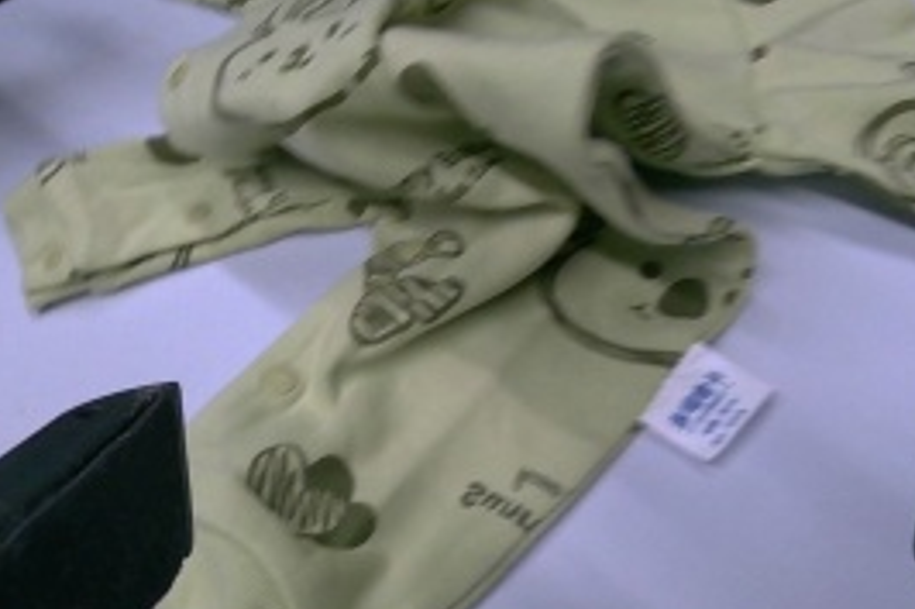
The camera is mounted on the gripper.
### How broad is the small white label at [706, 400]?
around 0.019 m

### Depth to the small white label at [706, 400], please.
around 0.173 m

